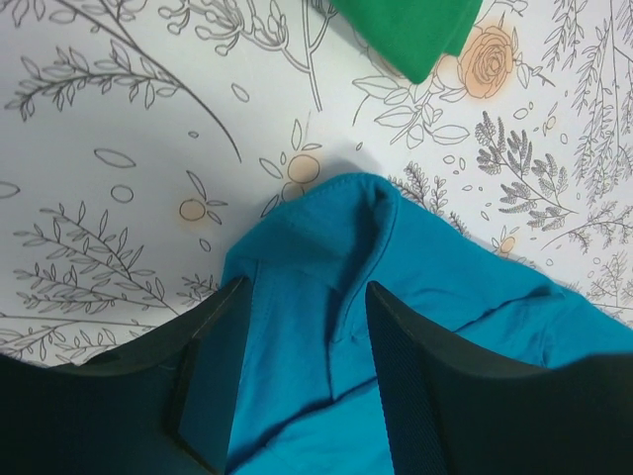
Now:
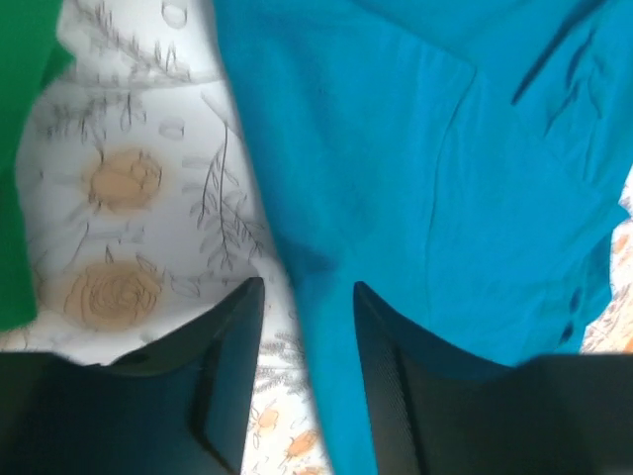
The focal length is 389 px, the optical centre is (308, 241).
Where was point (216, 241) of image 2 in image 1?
[554, 38]
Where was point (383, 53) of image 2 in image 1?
out of view
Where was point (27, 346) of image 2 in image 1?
[430, 86]
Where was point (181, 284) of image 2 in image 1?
[522, 70]
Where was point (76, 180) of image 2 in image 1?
out of view
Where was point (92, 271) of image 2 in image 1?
[488, 32]
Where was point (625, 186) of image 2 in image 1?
out of view
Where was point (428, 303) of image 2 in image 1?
out of view
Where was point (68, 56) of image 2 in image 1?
out of view
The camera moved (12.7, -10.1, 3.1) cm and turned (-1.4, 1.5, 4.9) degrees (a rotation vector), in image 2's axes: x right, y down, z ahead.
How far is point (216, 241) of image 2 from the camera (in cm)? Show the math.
Match in image 1: (554, 38)
Lens distortion: small
Corrected for the turn = (554, 38) rotated by (1.4, -1.5, -4.9) degrees = (525, 9)
Disparity in x = 525 - 216 = 309 px
Pixels from centre = 525 - 308 = 217 px
Depth = (focal length × move right - pixels from centre × move ahead) / disparity = (389 × 12.7 - 217 × 3.1) / 309 = (4940.3 - 672.7) / 309 = 4267.6 / 309 = 13.8 cm
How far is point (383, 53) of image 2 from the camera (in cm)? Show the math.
Match in image 1: out of view, so can't triangulate
Depth by eye ≈ 13.2 cm
